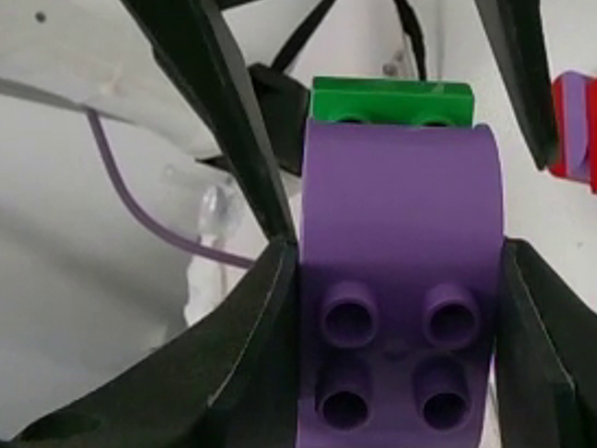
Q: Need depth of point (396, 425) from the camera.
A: 141 mm.
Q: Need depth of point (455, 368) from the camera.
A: 137 mm.
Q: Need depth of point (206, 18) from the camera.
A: 200 mm.
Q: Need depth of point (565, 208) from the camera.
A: 501 mm.
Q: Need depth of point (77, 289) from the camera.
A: 1409 mm.
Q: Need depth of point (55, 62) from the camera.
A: 531 mm.
